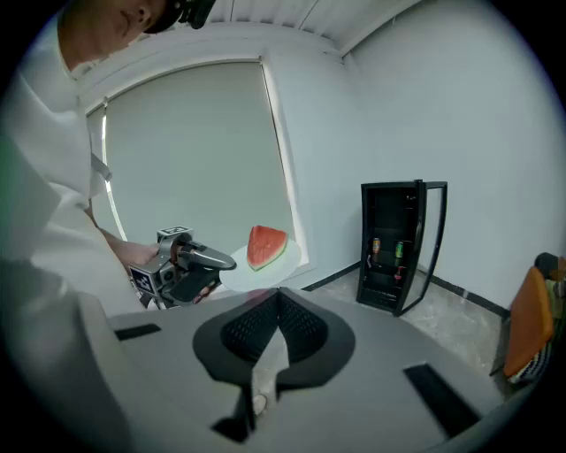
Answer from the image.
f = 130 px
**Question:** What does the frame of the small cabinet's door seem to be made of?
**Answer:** Black metal or plastic

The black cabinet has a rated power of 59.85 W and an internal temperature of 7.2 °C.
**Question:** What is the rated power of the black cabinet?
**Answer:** The black cabinet's rated power is 59.85 W.

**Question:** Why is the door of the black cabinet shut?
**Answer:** The black cabinet's door is actually standing open.

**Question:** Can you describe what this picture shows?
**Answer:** A wide-angle view shows a person in white with a gripper device near a piece of watermelon on a white plate, with an open black cabinet against a pale wall behind.

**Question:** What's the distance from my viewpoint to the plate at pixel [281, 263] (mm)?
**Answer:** 213 mm

